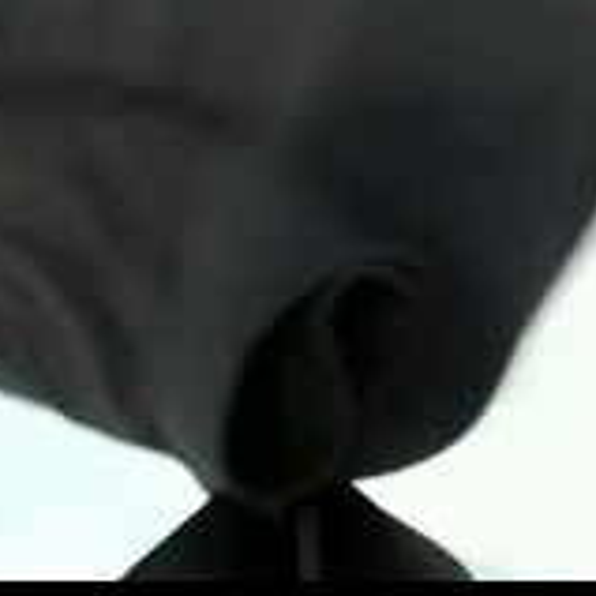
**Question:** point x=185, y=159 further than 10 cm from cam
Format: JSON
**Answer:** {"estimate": true}

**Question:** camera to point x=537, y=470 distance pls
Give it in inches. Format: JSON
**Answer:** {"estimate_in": 9.5}

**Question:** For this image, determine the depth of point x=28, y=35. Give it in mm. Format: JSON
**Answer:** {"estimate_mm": 247}

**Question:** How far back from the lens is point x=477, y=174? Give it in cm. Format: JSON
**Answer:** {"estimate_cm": 21.4}

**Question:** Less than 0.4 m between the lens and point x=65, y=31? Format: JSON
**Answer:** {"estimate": true}

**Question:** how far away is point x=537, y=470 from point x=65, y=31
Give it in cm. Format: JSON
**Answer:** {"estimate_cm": 18.1}

